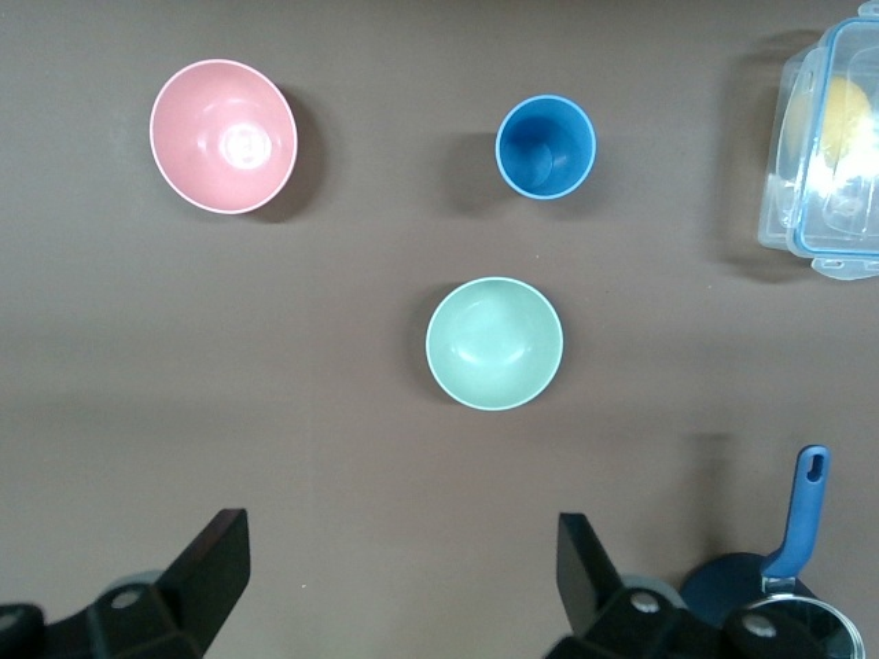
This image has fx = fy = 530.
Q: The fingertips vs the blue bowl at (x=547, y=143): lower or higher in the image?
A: lower
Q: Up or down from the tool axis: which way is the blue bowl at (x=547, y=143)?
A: up
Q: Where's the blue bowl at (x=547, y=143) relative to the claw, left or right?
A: right
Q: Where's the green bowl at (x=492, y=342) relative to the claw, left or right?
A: right
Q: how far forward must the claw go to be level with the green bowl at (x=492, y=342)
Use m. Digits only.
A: 0.412
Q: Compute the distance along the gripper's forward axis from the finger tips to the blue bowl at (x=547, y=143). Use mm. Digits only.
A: 381
